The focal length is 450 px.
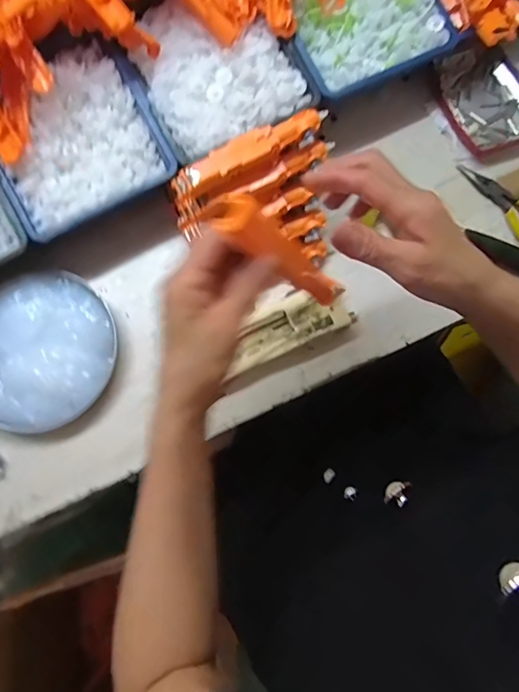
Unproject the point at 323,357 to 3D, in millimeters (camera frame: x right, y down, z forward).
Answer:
(59, 11, 419)

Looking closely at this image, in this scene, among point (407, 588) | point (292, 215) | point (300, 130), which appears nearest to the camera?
point (300, 130)

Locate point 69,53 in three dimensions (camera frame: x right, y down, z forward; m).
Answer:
(-0.175, -0.270, 0.407)

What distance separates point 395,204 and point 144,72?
278 millimetres

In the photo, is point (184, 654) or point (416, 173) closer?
point (184, 654)

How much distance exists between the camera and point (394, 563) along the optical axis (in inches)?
22.39

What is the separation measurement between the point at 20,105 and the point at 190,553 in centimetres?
38.8

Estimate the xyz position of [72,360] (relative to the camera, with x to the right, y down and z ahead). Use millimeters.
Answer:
(-166, 13, 391)

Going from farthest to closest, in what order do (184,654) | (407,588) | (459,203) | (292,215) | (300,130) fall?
1. (407,588)
2. (459,203)
3. (292,215)
4. (300,130)
5. (184,654)

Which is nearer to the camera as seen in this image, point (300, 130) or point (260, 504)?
point (300, 130)

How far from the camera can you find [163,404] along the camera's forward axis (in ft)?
0.87

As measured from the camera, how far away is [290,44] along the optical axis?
41.1 centimetres

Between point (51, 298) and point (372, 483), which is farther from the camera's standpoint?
point (372, 483)

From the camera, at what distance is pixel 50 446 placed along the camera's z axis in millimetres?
402

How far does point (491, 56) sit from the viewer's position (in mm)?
475

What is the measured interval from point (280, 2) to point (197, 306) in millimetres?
316

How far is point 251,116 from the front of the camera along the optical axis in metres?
0.41

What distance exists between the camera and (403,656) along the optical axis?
0.53m

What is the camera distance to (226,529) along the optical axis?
1.849ft

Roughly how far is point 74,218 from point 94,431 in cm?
19.2

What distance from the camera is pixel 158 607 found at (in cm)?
28.6

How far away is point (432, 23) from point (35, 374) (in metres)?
0.48

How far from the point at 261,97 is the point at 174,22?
0.10m
